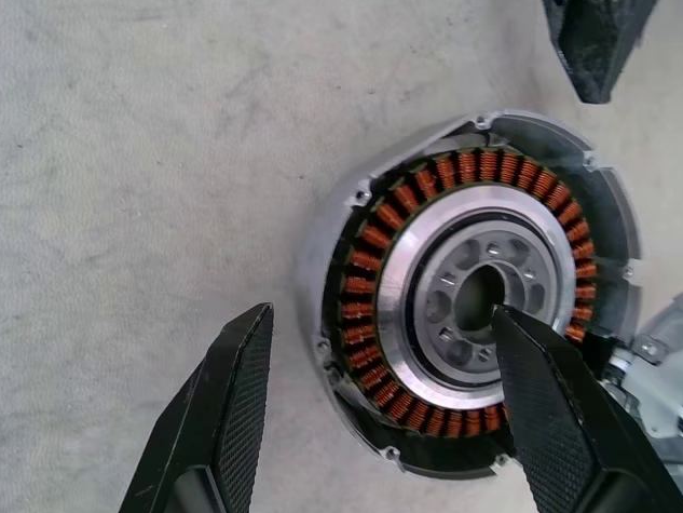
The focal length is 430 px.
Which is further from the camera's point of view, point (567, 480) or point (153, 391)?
point (153, 391)

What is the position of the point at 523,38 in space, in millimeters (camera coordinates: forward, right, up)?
(141, 61, 72)

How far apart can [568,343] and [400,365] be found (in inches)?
1.64

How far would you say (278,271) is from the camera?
0.387 ft

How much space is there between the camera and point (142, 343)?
10.8cm

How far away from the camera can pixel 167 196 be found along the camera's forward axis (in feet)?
0.35

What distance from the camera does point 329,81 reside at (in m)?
0.12

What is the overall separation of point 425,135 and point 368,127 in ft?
0.06

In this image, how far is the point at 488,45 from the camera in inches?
5.37

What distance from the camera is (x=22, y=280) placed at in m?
0.10

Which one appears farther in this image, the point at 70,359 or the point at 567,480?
the point at 70,359

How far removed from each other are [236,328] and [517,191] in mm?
80

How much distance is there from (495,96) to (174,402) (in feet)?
0.42

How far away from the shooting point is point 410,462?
0.360ft

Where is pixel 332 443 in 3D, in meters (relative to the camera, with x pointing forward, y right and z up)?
(0.132, -0.003, -0.058)

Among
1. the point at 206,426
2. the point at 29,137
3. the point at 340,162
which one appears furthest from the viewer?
the point at 340,162

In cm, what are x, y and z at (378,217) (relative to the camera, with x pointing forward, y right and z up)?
(10.5, 0.9, 1.0)

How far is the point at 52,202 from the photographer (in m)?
0.10

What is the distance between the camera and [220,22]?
0.353 ft

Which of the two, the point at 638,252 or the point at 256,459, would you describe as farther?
the point at 638,252

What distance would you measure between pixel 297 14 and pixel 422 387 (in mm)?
105

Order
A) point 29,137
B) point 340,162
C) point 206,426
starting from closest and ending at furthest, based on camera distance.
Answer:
point 206,426, point 29,137, point 340,162

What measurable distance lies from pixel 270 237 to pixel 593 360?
0.10 m
